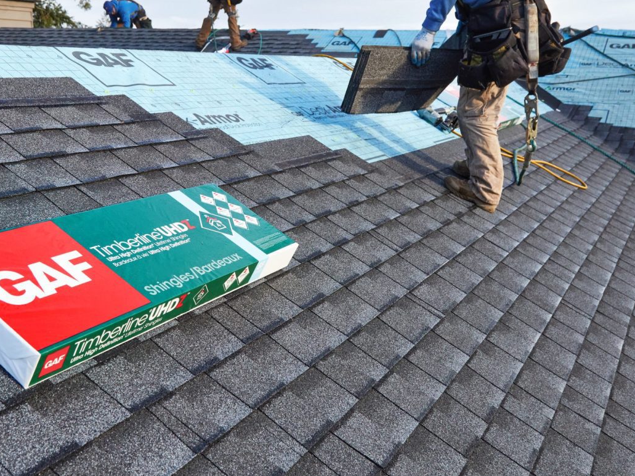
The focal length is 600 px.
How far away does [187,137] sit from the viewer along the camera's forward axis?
3.70 m

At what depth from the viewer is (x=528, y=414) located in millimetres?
2775

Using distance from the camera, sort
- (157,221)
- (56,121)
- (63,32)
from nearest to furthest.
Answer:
(157,221) < (56,121) < (63,32)

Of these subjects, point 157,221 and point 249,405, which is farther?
point 157,221

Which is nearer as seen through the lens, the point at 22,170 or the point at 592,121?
the point at 22,170

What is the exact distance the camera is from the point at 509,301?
363 centimetres

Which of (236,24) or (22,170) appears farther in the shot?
(236,24)

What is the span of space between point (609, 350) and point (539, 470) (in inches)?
61.7

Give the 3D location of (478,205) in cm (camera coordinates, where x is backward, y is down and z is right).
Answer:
(-480, -26, 126)

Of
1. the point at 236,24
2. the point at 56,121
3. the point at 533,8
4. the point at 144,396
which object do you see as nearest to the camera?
the point at 144,396

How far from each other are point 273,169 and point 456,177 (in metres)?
1.87

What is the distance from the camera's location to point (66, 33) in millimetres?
13720

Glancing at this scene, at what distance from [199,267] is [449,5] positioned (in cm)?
284

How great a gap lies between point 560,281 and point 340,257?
1.92 m

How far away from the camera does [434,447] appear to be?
7.49 ft

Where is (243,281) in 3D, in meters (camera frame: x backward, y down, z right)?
(-2.55, 0.19, -0.32)

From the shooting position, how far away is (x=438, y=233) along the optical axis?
4.04 m

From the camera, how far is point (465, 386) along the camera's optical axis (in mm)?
2702

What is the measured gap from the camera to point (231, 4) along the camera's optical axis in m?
10.0

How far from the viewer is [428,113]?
642 centimetres

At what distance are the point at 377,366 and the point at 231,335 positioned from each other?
648 mm

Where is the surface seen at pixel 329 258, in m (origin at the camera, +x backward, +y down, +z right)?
(-3.12, 0.11, 0.06)

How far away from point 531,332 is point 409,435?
145 centimetres
